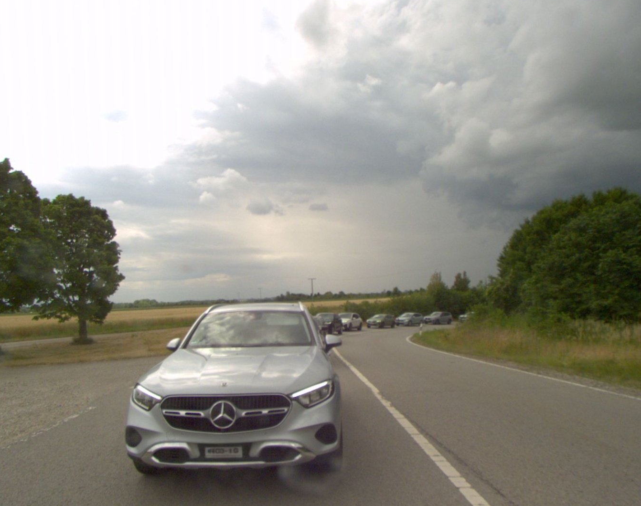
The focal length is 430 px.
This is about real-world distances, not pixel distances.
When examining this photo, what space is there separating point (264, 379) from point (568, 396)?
6961 mm

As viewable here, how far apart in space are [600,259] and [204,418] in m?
22.0

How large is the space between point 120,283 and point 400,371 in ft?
63.5

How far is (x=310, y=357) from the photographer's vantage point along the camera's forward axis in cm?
450

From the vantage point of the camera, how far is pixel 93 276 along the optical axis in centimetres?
2241

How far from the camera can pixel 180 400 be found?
130 inches

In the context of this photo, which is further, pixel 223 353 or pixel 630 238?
pixel 630 238

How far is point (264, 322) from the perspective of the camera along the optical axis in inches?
201

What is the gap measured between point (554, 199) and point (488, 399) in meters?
28.2

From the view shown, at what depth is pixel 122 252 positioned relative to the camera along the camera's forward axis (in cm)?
2528

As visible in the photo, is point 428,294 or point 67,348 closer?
point 67,348

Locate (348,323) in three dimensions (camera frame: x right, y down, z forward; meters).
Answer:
(2.42, 6.44, 38.56)

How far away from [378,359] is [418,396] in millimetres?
6952

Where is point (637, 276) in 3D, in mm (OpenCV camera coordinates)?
(12782, 1081, 18370)

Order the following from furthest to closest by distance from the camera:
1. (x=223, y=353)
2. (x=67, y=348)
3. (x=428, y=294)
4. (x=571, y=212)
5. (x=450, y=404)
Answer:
(x=428, y=294) > (x=571, y=212) > (x=67, y=348) > (x=450, y=404) > (x=223, y=353)

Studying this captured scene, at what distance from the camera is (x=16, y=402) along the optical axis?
8.27m

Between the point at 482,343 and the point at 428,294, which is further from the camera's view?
the point at 428,294

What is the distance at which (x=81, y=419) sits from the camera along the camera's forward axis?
6485 millimetres

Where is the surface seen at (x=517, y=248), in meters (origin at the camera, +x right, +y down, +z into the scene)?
(13.62, -0.09, 31.44)

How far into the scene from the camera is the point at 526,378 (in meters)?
10.4

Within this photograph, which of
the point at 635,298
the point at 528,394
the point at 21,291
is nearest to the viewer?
the point at 528,394

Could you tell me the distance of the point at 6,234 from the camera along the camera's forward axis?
1622 centimetres

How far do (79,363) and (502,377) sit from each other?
43.5 feet
